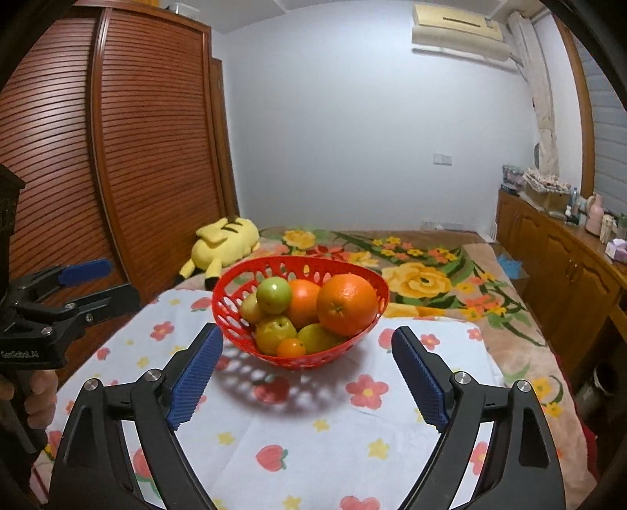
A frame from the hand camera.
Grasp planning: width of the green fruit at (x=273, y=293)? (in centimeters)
About 4.7 cm.
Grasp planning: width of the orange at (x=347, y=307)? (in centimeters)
About 7.1 cm.
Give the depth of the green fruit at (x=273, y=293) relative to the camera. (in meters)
0.310 m.
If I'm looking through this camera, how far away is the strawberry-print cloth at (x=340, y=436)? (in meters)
The camera is 0.218 m from the strawberry-print cloth at (x=340, y=436).
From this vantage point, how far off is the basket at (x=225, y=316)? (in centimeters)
I'd estimate 32.1 cm.
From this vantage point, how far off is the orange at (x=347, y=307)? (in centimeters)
It's 25.6 cm away.
